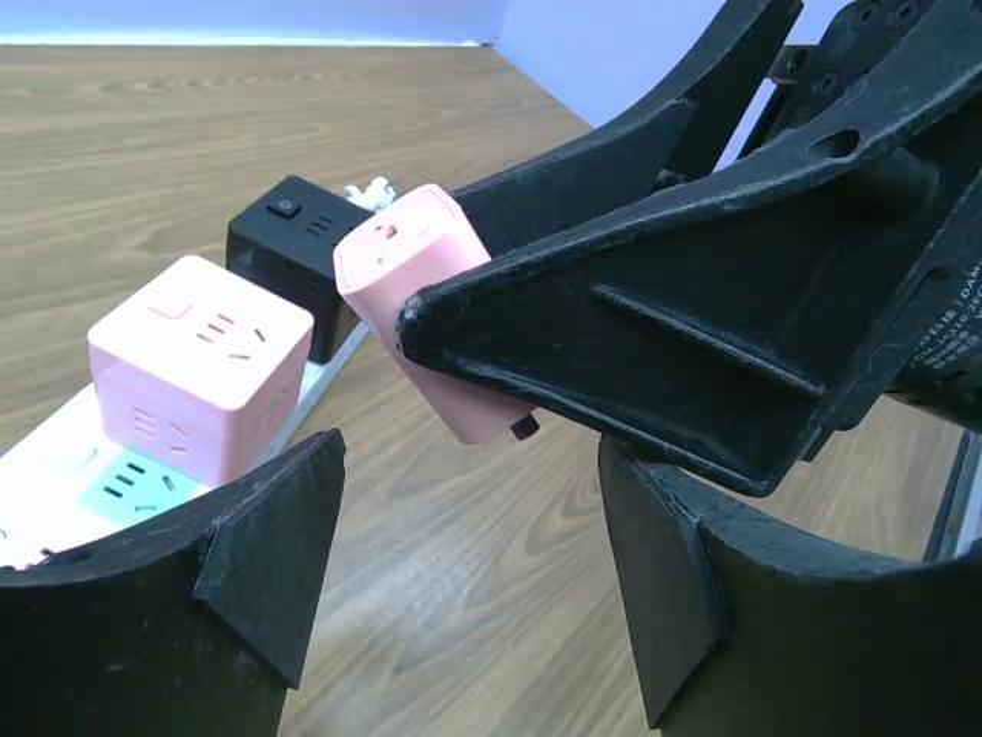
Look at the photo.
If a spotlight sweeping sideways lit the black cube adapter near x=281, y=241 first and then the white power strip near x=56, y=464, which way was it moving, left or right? left
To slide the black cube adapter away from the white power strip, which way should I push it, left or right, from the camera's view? right
